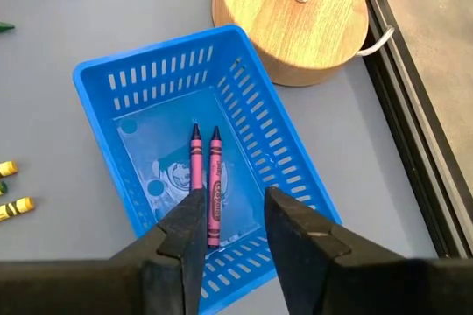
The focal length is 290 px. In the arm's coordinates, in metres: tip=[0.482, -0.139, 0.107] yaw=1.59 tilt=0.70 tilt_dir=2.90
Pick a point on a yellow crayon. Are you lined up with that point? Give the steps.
Yellow crayon: at (0, 213)
Where the gripper would land if lowered vertically: (189, 225)
Gap right in the picture ≈ -0.121 m
Gap up in the picture ≈ 0.003 m
Picture right, in the arm's axes = (cos(yaw), sin(yaw)) = (cos(1.59), sin(1.59)) = (-0.019, 1.000)
Picture up, in the arm's axes = (-sin(yaw), cos(yaw)) = (-1.000, -0.019)
Move = gap right · picture right + gap up · picture up = -0.121 · (-0.019, 1.000) + 0.003 · (-1.000, -0.019) = (-0.001, -0.121) m
Goal = tip + move = (0.482, -0.139) + (-0.001, -0.121) = (0.481, -0.260) m
Distance to move = √((-0.001)² + (-0.121)²) = 0.121 m
Lined up (within 0.02 m)? 0.121 ≥ 0.02, so no
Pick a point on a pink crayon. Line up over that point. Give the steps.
Pink crayon: at (214, 220)
Where the gripper would land if lowered vertically: (189, 225)
Gap right in the picture ≈ 0.015 m
Gap up in the picture ≈ 0.003 m
Picture right, in the arm's axes = (cos(yaw), sin(yaw)) = (cos(1.59), sin(1.59)) = (-0.019, 1.000)
Picture up, in the arm's axes = (-sin(yaw), cos(yaw)) = (-1.000, -0.019)
Move = gap right · picture right + gap up · picture up = 0.015 · (-0.019, 1.000) + 0.003 · (-1.000, -0.019) = (-0.003, 0.015) m
Goal = tip + move = (0.482, -0.139) + (-0.003, 0.015) = (0.479, -0.124) m
Distance to move = √((-0.003)² + 0.015²) = 0.015 m
Already lined up (within 0.02 m)? 0.015 < 0.02, so yes
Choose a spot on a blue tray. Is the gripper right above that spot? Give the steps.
Blue tray: at (191, 80)
Where the gripper would land if lowered vertically: (189, 225)
Gap right in the picture ≈ -0.004 m
Gap up in the picture ≈ 0.106 m
Picture right, in the arm's axes = (cos(yaw), sin(yaw)) = (cos(1.59), sin(1.59)) = (-0.019, 1.000)
Picture up, in the arm's axes = (-sin(yaw), cos(yaw)) = (-1.000, -0.019)
Move = gap right · picture right + gap up · picture up = -0.004 · (-0.019, 1.000) + 0.106 · (-1.000, -0.019) = (-0.106, -0.006) m
Goal = tip + move = (0.482, -0.139) + (-0.106, -0.006) = (0.376, -0.145) m
Distance to move = √((-0.106)² + (-0.006)²) = 0.106 m
Lined up (within 0.02 m)? 0.106 ≥ 0.02, so no
